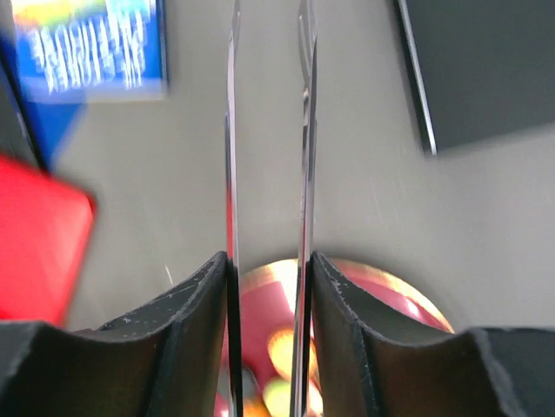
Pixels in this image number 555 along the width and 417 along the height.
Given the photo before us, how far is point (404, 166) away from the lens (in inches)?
12.73

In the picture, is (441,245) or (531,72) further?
(441,245)

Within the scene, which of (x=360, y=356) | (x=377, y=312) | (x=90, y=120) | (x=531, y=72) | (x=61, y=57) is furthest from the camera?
(x=90, y=120)

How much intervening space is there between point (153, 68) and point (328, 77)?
6.26 inches

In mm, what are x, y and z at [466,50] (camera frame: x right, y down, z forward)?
(153, -128, 274)

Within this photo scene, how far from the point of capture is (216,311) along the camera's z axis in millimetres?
110

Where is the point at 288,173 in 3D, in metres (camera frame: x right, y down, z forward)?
(0.011, -0.034, 0.336)

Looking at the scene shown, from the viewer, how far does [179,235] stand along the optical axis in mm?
359

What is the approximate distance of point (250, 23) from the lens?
1.028ft

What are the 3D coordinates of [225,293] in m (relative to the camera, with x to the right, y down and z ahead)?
(-0.019, 0.032, 0.128)

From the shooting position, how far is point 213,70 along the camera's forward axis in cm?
32.5

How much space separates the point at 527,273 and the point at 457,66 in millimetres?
211

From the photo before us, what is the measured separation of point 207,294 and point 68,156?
13.13 inches

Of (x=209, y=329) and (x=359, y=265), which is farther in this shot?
(x=359, y=265)

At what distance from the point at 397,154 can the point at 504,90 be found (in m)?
0.096

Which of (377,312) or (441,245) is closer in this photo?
(377,312)

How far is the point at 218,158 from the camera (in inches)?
13.38

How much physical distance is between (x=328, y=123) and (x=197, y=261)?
0.195 m

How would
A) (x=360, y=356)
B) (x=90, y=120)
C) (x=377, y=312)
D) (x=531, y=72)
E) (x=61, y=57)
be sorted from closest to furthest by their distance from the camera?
(x=360, y=356) < (x=377, y=312) < (x=531, y=72) < (x=61, y=57) < (x=90, y=120)

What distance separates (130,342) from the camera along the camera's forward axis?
46mm

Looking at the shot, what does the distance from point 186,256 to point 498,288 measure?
0.319m

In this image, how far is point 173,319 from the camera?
0.077m

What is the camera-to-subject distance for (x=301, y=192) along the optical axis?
1.109ft
